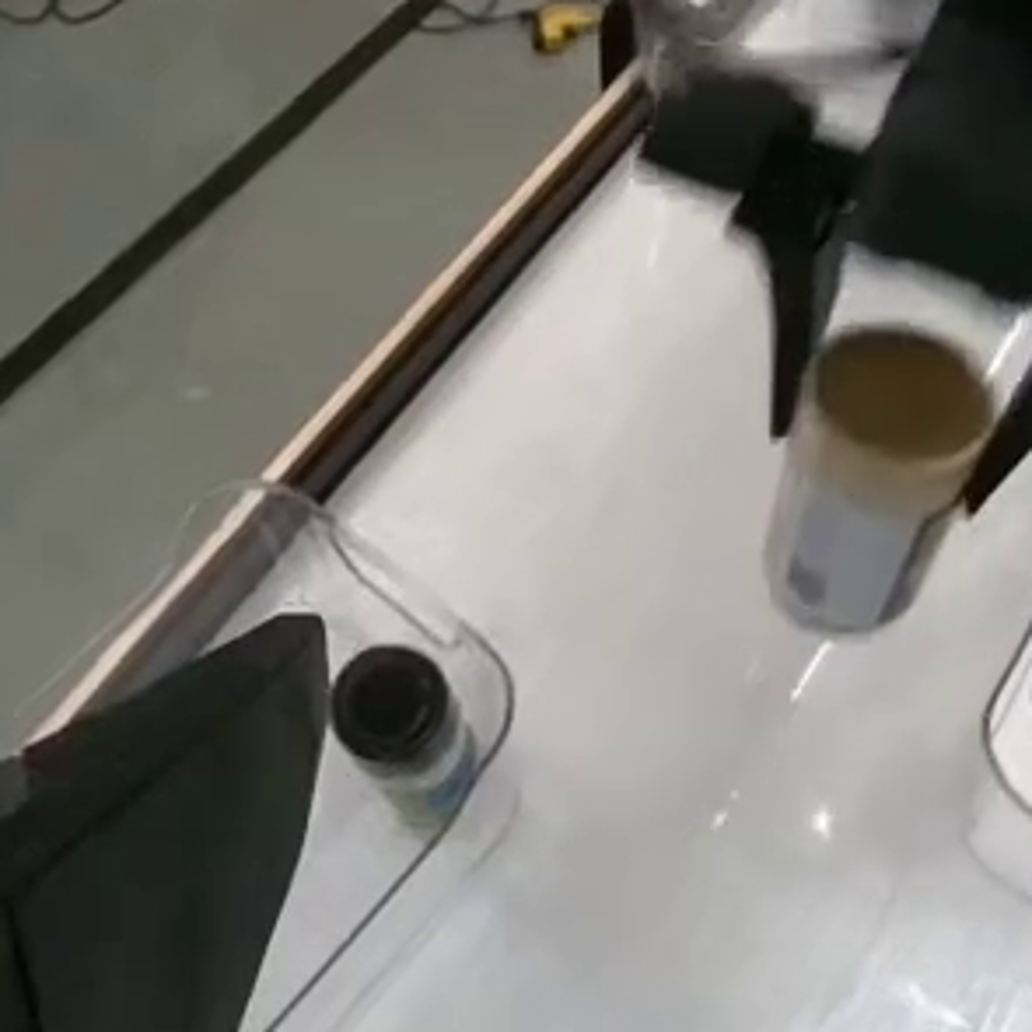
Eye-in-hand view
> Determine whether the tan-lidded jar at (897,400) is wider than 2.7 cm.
Yes
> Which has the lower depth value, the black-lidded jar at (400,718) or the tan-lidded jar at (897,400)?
The tan-lidded jar
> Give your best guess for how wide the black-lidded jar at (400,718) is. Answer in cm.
Around 4.1 cm
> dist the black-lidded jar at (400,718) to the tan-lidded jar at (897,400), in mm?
Around 205 mm
